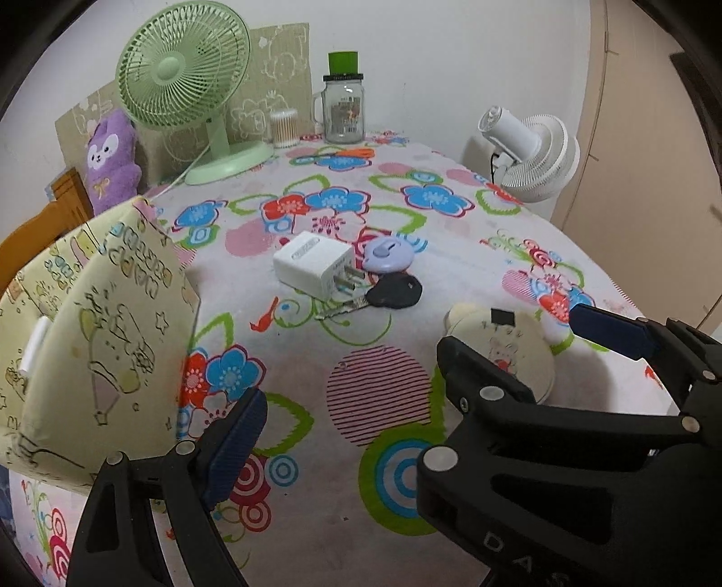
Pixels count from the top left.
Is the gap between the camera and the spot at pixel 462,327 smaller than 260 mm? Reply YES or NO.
YES

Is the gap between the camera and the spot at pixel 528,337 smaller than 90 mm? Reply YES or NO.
NO

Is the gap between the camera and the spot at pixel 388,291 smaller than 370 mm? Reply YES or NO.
YES

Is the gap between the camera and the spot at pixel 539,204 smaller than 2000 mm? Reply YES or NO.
YES

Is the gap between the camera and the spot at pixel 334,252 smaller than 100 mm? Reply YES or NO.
NO

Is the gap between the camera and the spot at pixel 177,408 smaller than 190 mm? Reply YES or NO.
YES

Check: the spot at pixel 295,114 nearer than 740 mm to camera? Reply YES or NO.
YES

